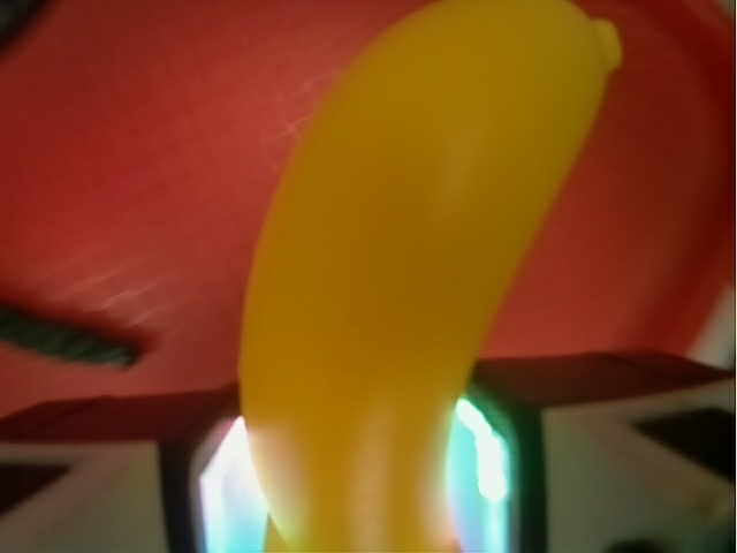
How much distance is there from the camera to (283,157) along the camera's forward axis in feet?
0.323

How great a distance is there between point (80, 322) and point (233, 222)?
58 millimetres

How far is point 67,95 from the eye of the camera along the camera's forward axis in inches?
3.65

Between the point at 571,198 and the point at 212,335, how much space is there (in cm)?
11.4

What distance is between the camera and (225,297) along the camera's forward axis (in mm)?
111

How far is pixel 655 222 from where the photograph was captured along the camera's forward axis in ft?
0.362

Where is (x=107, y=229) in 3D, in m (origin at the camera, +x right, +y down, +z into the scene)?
(-0.068, -0.015, 0.104)

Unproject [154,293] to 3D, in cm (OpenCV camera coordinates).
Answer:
(-5.7, 0.3, 11.0)

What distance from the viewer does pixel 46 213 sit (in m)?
0.102

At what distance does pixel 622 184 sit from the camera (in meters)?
0.107

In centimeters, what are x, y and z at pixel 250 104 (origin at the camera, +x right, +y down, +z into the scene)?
(-2.5, -4.5, 9.4)

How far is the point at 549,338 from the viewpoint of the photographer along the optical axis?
117mm

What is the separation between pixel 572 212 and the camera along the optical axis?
0.109 m

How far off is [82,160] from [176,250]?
3.5 cm

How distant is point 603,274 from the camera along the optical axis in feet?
0.373

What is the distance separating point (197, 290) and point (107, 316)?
0.098 feet
